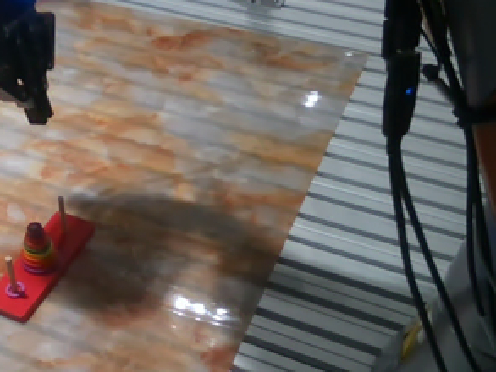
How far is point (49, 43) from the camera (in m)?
0.818
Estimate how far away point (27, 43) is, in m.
0.786
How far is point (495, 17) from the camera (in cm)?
48.0
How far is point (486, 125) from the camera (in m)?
0.509
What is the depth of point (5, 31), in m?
0.753
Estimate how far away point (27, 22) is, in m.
0.776
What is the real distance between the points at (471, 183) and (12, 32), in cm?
45.0
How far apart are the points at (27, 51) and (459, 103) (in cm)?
43.2
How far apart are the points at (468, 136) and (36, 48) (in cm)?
43.9
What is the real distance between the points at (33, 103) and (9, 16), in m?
0.108
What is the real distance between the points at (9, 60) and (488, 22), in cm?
44.8
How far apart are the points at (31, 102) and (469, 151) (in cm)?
44.8
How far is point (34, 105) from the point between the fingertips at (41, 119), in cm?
3.0
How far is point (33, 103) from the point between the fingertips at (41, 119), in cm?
3.2
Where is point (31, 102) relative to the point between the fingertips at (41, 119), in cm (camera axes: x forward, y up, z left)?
-3.3, 1.1, 0.6
